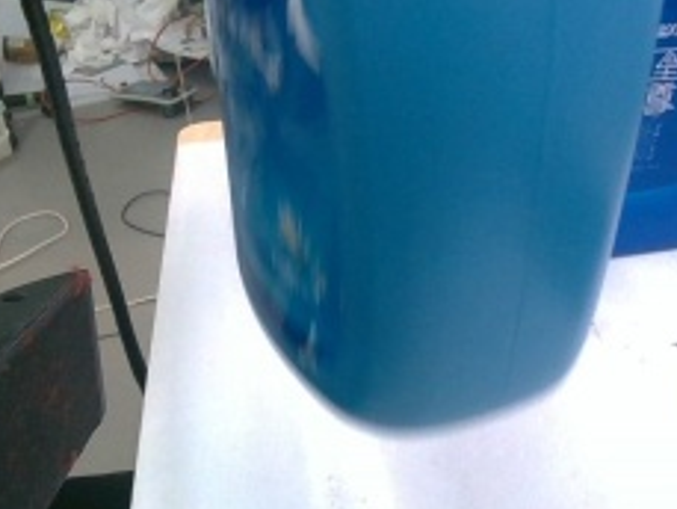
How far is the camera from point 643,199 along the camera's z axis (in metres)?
0.34

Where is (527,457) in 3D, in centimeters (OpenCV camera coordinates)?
(7.2, 7.7, 24.4)

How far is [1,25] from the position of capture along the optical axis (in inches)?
102.79

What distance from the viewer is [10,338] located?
0.231 feet

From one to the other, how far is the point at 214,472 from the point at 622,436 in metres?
0.16

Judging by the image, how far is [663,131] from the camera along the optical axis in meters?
0.32

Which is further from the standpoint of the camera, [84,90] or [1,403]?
[84,90]

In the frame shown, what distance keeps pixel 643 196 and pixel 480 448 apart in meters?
0.17

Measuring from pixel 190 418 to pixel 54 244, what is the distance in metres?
1.65

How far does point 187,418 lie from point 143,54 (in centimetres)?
288.2

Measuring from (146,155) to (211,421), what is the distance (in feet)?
6.91

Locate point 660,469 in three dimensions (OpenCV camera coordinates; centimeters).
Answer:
(11.9, 7.9, 23.6)

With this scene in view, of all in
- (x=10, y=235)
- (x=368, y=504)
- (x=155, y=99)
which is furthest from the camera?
(x=155, y=99)

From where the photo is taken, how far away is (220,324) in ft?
1.06

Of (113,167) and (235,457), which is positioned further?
(113,167)

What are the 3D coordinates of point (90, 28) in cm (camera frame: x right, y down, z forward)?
(-113.6, -103.5, 294.1)

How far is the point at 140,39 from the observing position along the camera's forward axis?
289.3cm

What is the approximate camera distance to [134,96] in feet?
8.78

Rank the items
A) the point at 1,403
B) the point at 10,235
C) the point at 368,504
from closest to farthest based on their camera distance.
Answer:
the point at 1,403 → the point at 368,504 → the point at 10,235

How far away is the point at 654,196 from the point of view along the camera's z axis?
338 millimetres

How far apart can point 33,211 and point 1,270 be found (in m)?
0.31

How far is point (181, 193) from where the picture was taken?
1.457 feet

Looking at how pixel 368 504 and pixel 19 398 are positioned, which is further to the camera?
pixel 368 504
